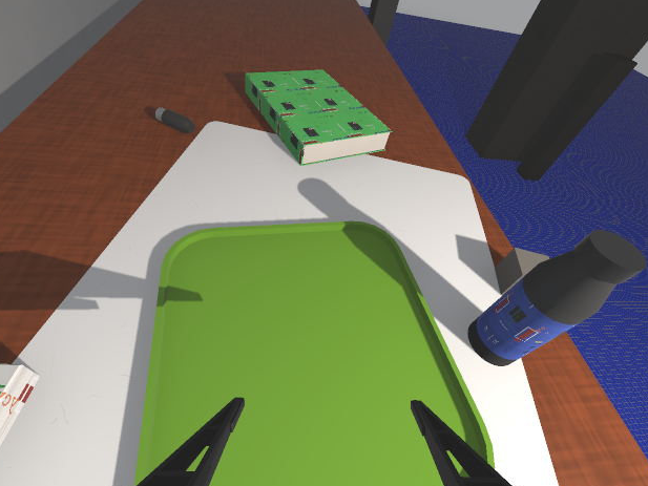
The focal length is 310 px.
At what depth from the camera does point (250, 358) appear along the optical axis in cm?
22.7

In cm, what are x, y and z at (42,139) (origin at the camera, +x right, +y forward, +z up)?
(-31.6, 34.7, 11.6)

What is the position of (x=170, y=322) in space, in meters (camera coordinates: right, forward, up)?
(-0.115, 0.234, -0.060)

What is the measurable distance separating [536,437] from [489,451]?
1.97 inches

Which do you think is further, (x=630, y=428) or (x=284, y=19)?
(x=630, y=428)

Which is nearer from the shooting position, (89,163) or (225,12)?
(89,163)

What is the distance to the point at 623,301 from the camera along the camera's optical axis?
1243 mm

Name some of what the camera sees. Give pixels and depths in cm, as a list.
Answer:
- bottle [555, 297]: 19.6 cm
- block [516, 267]: 29.6 cm
- tray [301, 362]: 23.1 cm
- plug [175, 120]: 38.5 cm
- book [315, 115]: 42.3 cm

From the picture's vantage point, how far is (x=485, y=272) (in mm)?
326

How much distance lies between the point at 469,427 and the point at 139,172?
0.386m

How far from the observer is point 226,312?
0.247 m

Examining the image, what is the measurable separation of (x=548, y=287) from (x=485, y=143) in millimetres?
1847

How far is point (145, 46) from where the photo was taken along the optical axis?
0.548 metres

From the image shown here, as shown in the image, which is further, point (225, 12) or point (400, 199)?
point (225, 12)

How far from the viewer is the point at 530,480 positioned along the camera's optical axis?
209 mm

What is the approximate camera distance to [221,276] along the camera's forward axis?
0.876 feet

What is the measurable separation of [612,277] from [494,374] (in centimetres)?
12.0

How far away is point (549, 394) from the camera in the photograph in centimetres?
25.1
